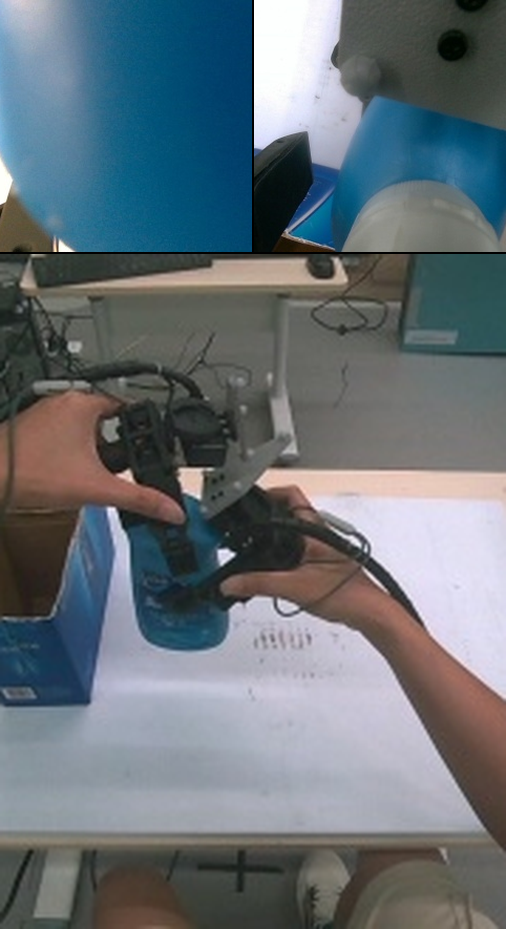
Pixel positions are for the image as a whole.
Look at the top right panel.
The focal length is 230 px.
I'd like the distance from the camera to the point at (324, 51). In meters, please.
0.332 m.
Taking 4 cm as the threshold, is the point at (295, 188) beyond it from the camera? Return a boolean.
True
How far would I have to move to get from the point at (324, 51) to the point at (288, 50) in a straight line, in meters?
0.054 m.
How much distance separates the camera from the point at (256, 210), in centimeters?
6.5 cm.
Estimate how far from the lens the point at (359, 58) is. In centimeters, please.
6.2 cm.
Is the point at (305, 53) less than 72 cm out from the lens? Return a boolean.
True
